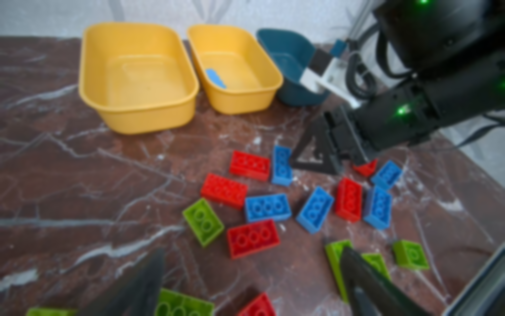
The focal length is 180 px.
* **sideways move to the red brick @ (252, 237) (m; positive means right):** 0.004
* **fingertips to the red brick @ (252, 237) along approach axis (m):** 0.104
